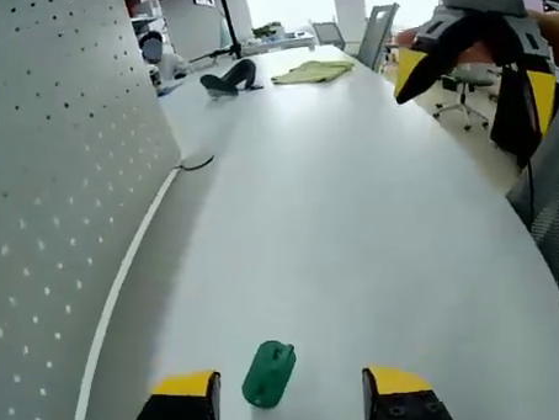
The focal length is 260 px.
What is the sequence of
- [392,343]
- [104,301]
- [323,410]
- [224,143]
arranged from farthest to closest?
[224,143]
[104,301]
[392,343]
[323,410]

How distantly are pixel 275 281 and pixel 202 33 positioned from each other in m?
5.206

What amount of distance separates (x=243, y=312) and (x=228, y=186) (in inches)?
6.81

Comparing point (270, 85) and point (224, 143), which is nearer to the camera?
point (224, 143)

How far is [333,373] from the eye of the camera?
0.441 ft

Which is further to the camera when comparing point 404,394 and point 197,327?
point 197,327

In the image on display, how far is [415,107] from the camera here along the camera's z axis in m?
0.423

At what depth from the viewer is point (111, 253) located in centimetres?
22.3

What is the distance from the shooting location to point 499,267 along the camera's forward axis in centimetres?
15.7

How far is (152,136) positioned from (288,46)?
121.87 inches

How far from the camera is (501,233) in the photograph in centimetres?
18.2

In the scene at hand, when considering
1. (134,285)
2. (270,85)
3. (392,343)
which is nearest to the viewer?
(392,343)

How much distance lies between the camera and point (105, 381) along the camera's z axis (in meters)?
0.147

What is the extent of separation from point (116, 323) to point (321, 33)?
3800 millimetres

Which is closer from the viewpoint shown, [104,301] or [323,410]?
[323,410]

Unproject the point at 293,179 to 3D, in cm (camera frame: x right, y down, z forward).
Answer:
(1.6, -3.6, 29.8)

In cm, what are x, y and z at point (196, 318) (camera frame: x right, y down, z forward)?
(-6.6, 8.3, 18.4)

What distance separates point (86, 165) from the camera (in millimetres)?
200

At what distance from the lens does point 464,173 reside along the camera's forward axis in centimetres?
25.6

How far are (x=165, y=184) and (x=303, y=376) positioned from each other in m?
0.321

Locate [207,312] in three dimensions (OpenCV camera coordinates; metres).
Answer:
(-0.057, 0.078, 0.186)

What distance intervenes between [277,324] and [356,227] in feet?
0.362

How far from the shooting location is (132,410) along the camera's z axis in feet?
0.417
